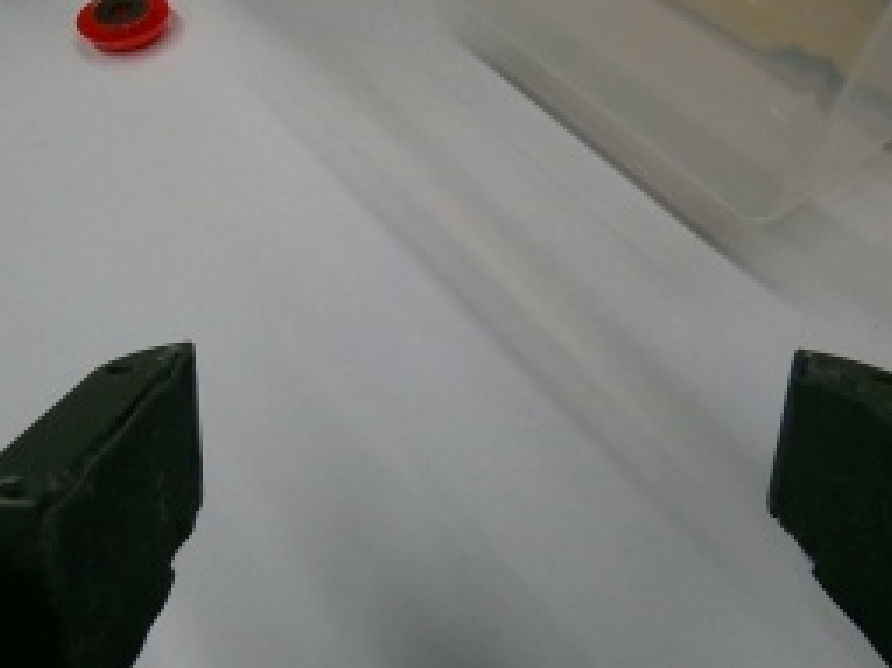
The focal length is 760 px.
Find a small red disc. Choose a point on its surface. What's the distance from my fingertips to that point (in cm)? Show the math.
Where the fingertips would meet: pixel (471, 373), depth: about 11.2 cm
Small red disc: pixel (127, 19), depth: about 24.2 cm
Ahead = object depth - fingertip depth = 24.2 - 11.2 = 13.0 cm
Right of the fingertips: about -10.0 cm
Down from the fingertips: about -10.6 cm
Total distance = sqrt(ahead^2 + right^2 + down^2) = sqrt(13.0^2 + (-10.0)^2 + (-10.6)^2) = 19.5 cm
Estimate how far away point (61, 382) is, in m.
0.174
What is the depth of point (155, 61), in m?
0.240
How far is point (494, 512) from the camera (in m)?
0.154
